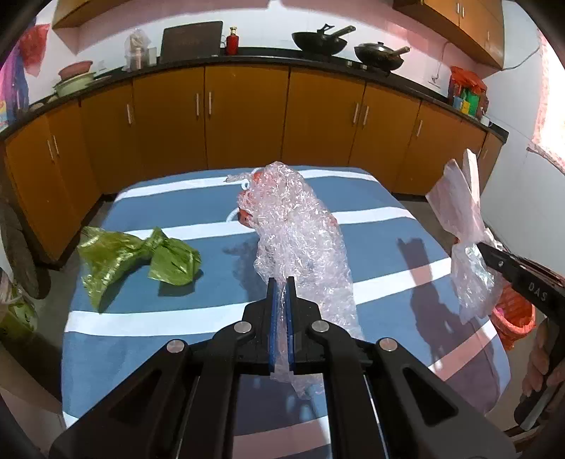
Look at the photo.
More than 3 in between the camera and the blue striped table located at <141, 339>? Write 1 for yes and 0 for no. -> 1
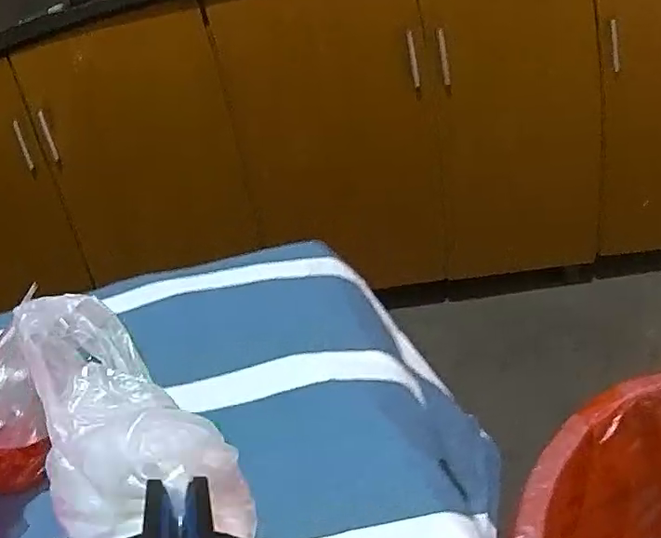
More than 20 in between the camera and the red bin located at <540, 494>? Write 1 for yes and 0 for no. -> 0
